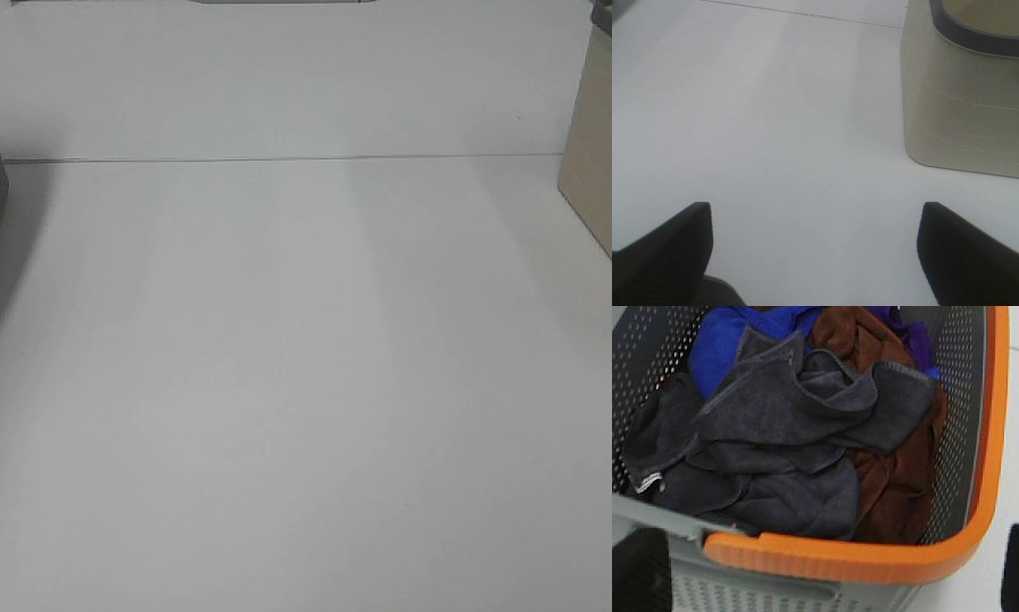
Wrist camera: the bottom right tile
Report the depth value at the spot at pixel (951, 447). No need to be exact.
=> Around 42 centimeters.
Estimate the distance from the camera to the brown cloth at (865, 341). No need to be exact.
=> Around 53 centimeters.
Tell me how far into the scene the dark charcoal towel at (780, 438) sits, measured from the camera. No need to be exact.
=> Around 42 centimeters.
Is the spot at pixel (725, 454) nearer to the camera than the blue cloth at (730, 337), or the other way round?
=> The spot at pixel (725, 454).
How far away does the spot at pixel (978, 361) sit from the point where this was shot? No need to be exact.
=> Around 39 centimeters.
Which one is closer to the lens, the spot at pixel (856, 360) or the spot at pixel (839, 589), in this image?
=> The spot at pixel (839, 589).
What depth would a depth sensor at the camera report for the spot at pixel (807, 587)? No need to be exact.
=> Around 32 centimeters.
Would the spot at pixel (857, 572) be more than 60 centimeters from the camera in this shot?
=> Nope.
